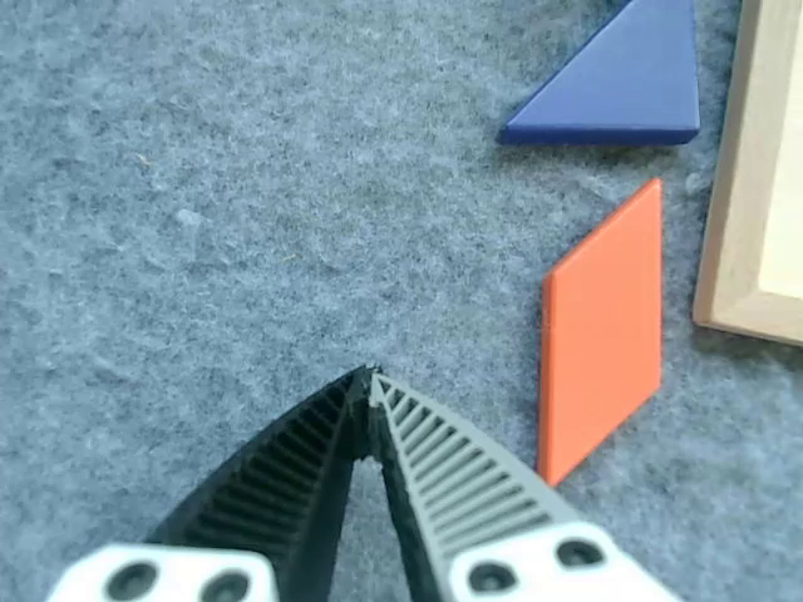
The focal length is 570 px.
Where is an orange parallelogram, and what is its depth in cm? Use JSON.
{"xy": [601, 331], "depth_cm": 12.7}
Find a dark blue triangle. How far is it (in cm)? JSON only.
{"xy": [627, 82], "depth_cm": 13.1}
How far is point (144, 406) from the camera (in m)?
0.13
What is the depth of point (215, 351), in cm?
13.4
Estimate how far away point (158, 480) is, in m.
0.13
